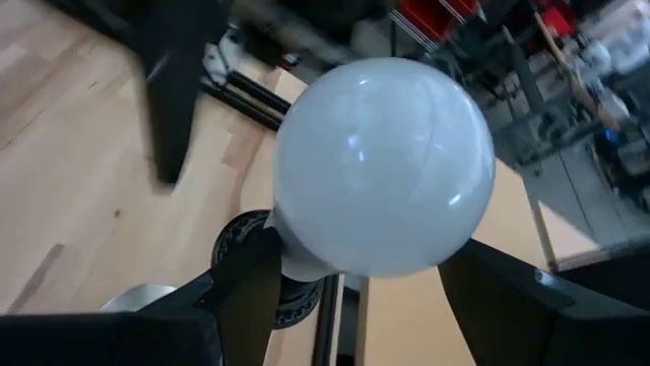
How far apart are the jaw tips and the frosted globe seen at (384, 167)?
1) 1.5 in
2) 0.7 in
1
